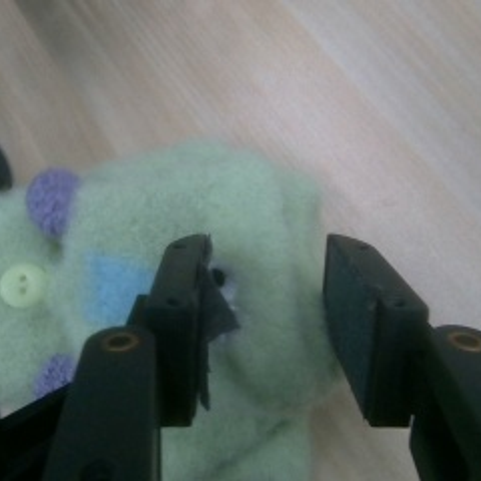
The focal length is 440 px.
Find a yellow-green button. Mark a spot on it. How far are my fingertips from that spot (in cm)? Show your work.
Where the fingertips would meet: at (260, 265), depth ≈ 11.2 cm
Yellow-green button: at (25, 277), depth ≈ 10.9 cm
Forward = object depth - fingertip depth = 10.9 - 11.2 = -0.3 cm
Right of the fingertips ≈ -5.9 cm
Down from the fingertips ≈ 0.3 cm
Distance = √(forward² + right² + down²) = √((-0.3)² + (-5.9)² + 0.3²) = 5.9 cm
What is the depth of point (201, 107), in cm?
15.5
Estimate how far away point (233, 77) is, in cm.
15.5
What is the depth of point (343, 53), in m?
0.15
